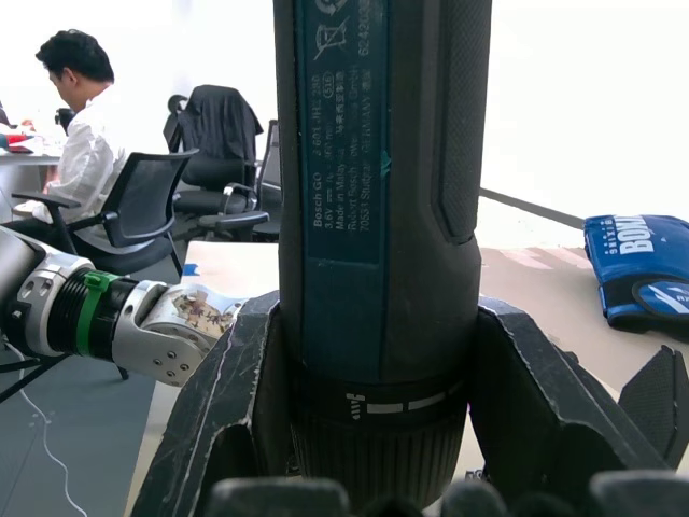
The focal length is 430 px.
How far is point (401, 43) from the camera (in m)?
0.056
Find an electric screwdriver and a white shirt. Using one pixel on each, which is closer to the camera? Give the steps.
Electric screwdriver: pixel (383, 78), depth ≈ 5.7 cm
White shirt: pixel (103, 131), depth ≈ 136.4 cm
Depths: 5.7 < 136.4
Answer: electric screwdriver
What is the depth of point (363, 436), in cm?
7.5
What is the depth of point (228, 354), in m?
0.066
